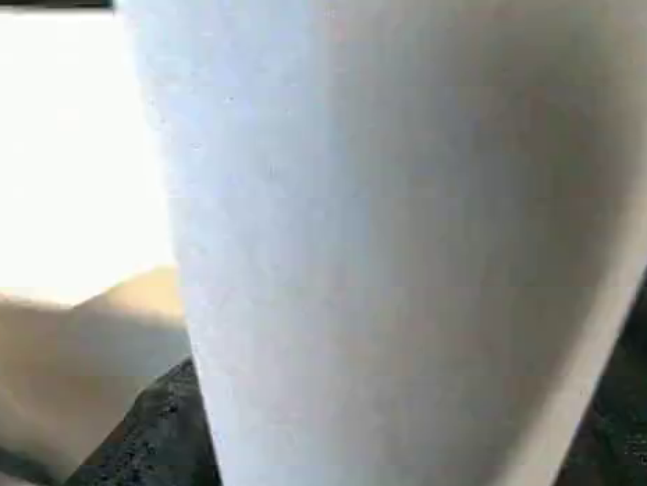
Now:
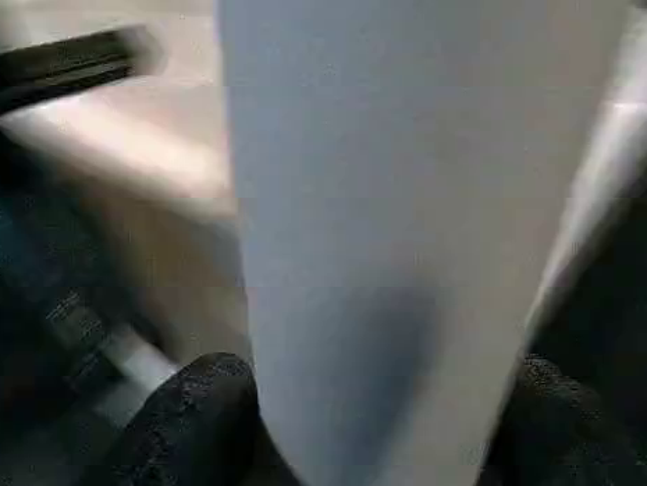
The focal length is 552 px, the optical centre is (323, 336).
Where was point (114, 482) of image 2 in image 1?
on the gripper
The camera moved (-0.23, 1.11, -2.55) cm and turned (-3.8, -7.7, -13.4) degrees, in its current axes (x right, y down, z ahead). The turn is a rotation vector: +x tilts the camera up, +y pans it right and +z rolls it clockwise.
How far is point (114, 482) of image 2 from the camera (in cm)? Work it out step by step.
Same point in image 1: it moves with the camera, so can't triangulate
Estimated depth ≈ 6.7 cm
